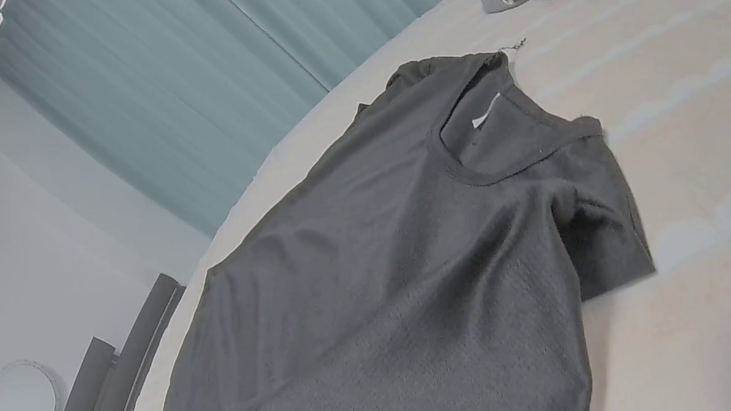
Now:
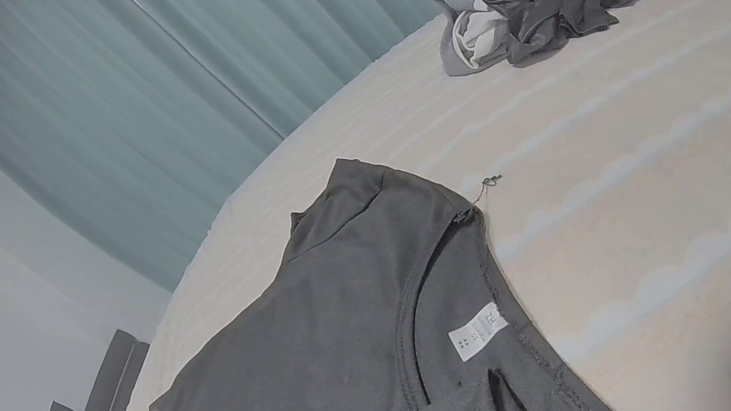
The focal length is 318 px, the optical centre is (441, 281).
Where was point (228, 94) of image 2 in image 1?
[276, 48]
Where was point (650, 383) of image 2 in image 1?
[630, 174]
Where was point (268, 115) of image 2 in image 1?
[315, 69]
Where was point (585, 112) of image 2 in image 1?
[598, 20]
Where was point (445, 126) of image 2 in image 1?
[478, 47]
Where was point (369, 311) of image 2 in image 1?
[394, 175]
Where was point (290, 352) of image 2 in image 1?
[321, 224]
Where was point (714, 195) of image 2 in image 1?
[696, 56]
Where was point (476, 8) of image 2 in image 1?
out of view
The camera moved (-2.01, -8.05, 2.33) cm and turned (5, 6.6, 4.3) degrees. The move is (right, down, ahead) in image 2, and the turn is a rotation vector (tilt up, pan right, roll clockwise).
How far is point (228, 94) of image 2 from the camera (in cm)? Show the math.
In image 1: (276, 48)
Lens distortion: too large to triangulate
Depth ≈ 124.5 cm
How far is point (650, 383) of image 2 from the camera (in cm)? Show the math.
In image 1: (630, 174)
Lens distortion: too large to triangulate
Depth ≈ 11.0 cm
